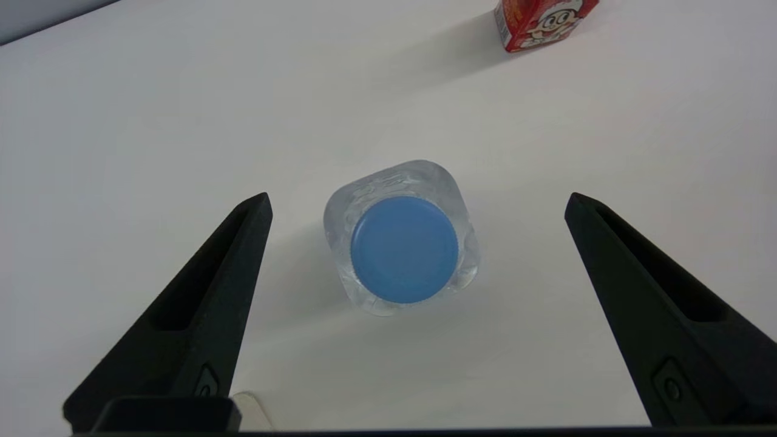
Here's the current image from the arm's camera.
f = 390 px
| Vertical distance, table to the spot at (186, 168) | 0 millimetres. |
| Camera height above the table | 288 millimetres. |
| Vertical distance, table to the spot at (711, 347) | 220 millimetres. |
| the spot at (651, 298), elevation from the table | 206 millimetres. |
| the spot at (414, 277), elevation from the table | 174 millimetres. |
